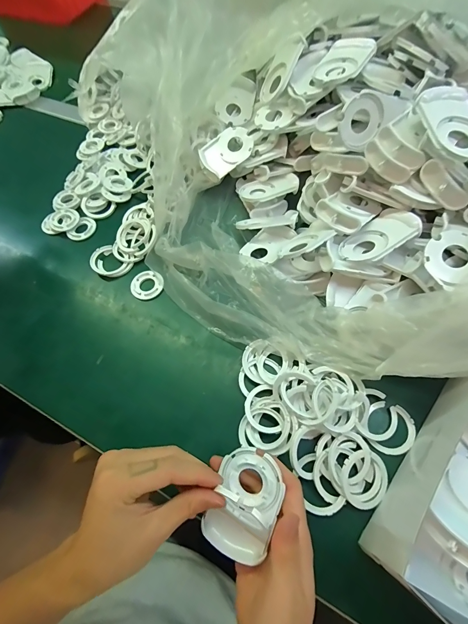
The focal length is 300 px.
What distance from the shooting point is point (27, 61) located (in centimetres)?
72.4

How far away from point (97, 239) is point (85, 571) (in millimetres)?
403

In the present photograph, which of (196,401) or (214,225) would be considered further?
(214,225)

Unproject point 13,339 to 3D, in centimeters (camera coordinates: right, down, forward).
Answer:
(-29.0, 3.6, 40.0)

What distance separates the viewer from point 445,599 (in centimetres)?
22.1

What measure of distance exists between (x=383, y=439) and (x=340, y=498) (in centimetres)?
7.3

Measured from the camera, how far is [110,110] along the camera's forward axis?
598mm

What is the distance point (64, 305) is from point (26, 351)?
74mm

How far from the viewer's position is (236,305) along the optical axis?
0.367 m

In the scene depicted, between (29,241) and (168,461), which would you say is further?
(29,241)

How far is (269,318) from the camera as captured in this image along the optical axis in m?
0.353

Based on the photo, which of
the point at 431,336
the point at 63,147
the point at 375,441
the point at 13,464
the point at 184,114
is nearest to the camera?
the point at 431,336

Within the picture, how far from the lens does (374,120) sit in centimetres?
34.2

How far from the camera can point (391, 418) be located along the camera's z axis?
1.041 ft

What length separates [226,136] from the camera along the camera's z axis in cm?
45.3

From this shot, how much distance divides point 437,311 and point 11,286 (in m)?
0.525

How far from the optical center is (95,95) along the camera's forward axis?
61.2 centimetres

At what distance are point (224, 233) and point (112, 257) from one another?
0.170 meters

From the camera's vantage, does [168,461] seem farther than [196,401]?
No

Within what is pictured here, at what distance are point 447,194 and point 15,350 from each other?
1.751ft

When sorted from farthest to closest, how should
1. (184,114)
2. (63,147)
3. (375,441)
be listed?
(63,147), (184,114), (375,441)

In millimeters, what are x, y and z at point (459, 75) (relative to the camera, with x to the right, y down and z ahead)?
(268, -281, 361)

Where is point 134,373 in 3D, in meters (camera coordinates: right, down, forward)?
(-0.117, 0.072, 0.357)
